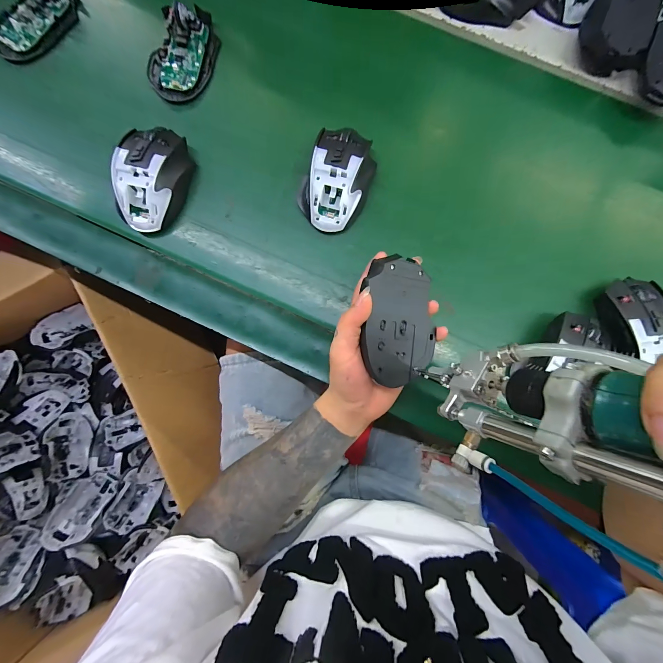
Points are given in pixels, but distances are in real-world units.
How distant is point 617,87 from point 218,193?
0.49 metres

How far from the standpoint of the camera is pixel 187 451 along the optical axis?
504mm

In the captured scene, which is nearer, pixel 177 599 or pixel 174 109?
pixel 177 599

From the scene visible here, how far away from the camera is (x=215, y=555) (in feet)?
0.96

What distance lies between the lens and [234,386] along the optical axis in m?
0.41

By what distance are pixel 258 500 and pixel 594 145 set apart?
0.57 m

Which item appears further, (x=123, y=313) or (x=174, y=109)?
(x=123, y=313)

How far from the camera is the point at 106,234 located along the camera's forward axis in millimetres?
349

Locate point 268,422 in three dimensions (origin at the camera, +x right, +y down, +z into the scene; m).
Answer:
(-0.081, 0.118, 0.398)

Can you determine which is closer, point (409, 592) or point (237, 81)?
point (409, 592)

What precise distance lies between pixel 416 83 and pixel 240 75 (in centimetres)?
22.5

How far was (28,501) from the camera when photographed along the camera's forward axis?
0.55m

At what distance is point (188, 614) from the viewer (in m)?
0.23

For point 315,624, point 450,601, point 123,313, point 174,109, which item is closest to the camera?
point 315,624

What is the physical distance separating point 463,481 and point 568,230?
372mm

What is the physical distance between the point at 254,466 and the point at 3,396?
20.63 inches

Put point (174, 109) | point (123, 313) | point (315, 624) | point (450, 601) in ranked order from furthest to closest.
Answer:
point (123, 313), point (174, 109), point (450, 601), point (315, 624)

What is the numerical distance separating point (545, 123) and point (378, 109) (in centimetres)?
21.6

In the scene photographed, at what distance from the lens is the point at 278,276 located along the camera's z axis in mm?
349

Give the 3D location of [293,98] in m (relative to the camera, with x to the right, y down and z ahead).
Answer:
(-0.048, -0.297, 0.395)

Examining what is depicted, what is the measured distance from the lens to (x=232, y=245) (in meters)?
0.36

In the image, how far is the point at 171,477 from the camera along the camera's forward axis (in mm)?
473

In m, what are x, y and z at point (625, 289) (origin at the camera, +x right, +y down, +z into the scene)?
(0.309, -0.044, 0.315)
